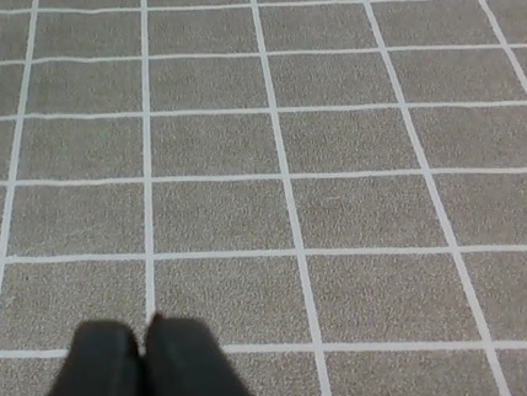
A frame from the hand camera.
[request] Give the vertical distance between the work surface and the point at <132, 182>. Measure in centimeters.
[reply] 0.0 cm
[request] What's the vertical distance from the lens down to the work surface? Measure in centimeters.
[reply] 24.1 cm
